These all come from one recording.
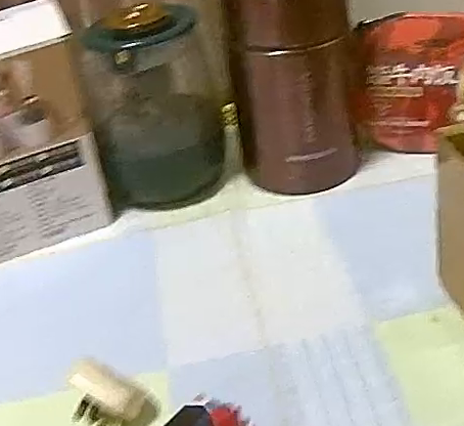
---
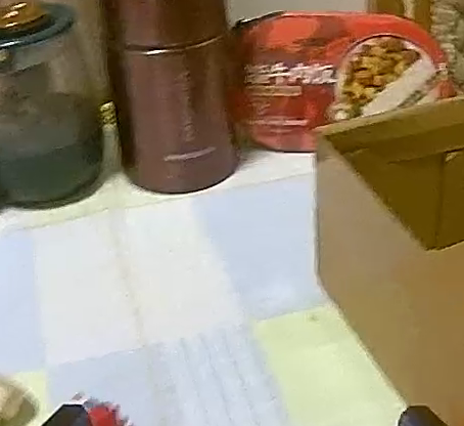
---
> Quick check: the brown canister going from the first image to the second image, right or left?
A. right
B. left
B. left
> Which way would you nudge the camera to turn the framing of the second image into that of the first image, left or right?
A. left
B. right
A. left
